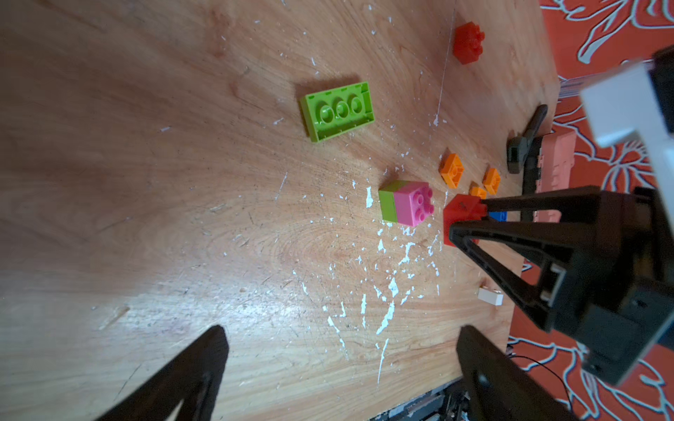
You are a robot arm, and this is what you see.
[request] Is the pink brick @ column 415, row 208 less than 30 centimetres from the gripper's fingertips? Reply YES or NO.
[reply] YES
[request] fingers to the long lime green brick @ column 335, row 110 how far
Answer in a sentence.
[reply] Measured at the fingertips, my distance to the long lime green brick @ column 335, row 110 is 14.9 centimetres.
